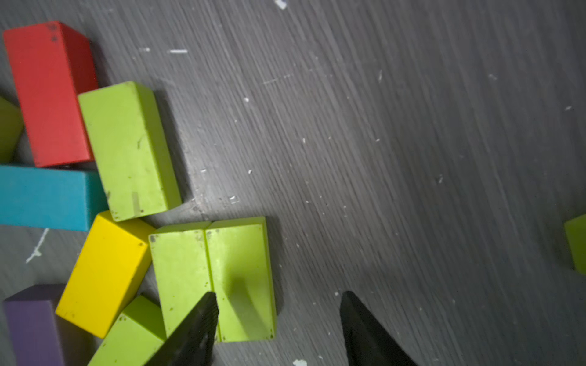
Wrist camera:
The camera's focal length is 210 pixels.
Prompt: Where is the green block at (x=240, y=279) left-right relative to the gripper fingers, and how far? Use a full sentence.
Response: The left/right displacement of the green block at (x=240, y=279) relative to the tool tip is 2.3 cm left.

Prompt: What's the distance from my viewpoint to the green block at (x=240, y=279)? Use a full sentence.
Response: From where the picture was taken, the green block at (x=240, y=279) is about 10.5 cm away.

